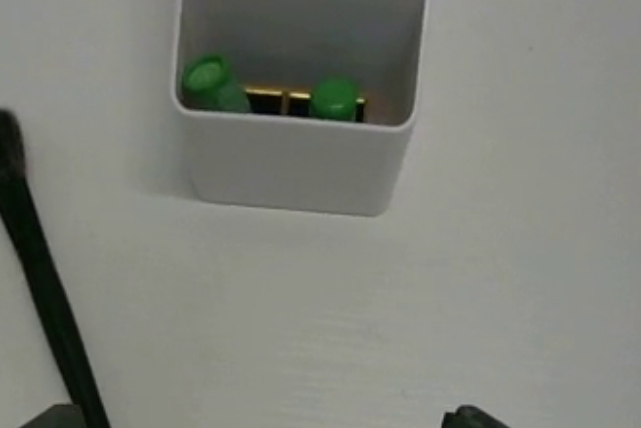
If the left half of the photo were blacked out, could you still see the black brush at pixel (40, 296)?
no
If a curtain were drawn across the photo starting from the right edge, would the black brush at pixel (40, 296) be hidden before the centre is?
no
